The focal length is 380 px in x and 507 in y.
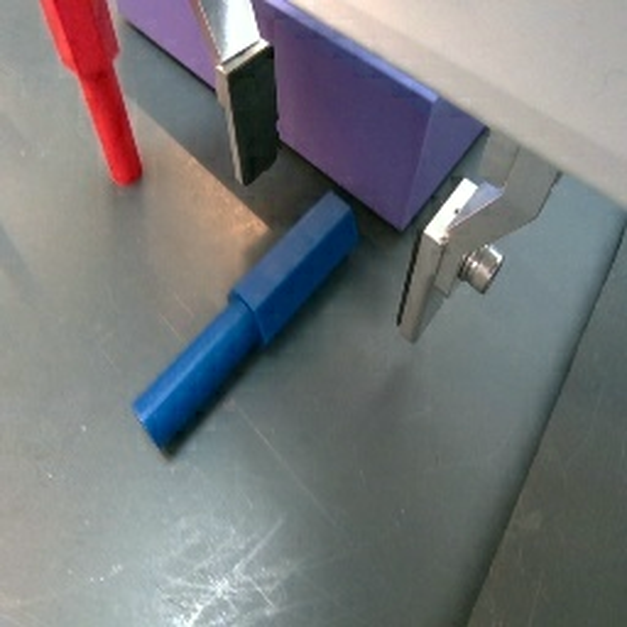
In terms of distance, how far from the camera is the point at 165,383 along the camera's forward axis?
0.12 metres

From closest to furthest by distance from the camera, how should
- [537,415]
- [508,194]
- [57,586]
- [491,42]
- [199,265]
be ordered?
[491,42]
[508,194]
[57,586]
[537,415]
[199,265]

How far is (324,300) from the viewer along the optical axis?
0.532 ft

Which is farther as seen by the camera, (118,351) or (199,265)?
(199,265)

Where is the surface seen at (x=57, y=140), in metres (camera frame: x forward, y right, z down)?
(0.202, -0.133, -0.069)

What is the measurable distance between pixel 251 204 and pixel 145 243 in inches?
1.98

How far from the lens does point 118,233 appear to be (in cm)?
17.4

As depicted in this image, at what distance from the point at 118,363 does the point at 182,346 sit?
0.02 metres

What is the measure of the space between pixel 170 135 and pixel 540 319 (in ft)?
0.64

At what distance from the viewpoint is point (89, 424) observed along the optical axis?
134mm

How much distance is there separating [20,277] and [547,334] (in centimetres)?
22.3

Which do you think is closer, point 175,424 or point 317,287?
point 175,424

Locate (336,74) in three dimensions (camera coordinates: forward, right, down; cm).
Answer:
(15.7, 1.2, -7.4)

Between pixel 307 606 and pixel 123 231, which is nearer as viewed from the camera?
pixel 307 606

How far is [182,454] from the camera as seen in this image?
0.429ft

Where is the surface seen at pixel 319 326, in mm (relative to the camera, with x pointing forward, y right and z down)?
(156, 5, 4)

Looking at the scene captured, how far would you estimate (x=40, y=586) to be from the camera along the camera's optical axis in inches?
4.39

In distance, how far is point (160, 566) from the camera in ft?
0.38

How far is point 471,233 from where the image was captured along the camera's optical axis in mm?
103

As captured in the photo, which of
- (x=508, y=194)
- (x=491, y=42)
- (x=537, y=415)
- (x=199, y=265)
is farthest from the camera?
(x=199, y=265)

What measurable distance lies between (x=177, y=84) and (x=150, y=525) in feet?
0.63

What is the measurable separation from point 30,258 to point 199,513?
117 mm

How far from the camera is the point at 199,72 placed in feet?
0.74
